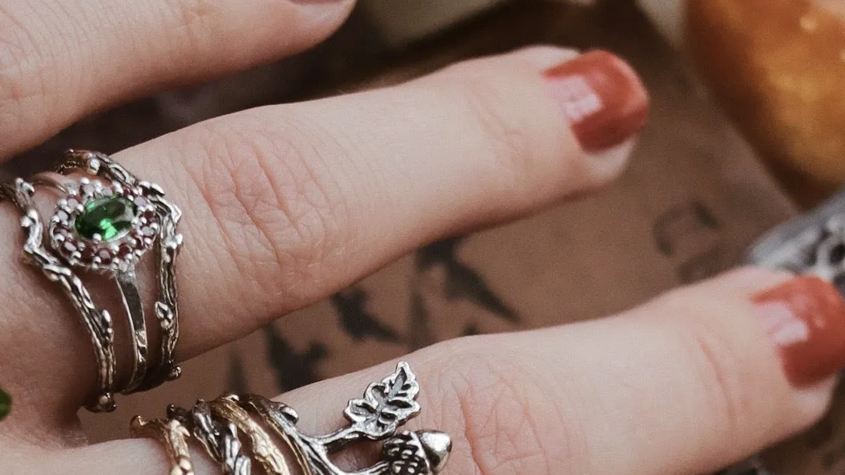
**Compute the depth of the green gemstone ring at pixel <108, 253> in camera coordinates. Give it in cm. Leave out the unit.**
19.0

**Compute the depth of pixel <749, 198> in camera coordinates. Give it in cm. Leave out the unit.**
23.9

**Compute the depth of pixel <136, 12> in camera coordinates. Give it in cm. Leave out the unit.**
20.6

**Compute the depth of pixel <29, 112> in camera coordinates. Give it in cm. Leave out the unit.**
20.2

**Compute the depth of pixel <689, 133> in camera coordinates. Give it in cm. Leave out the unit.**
24.0

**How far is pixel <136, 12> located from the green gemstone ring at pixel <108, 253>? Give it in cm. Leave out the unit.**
2.8

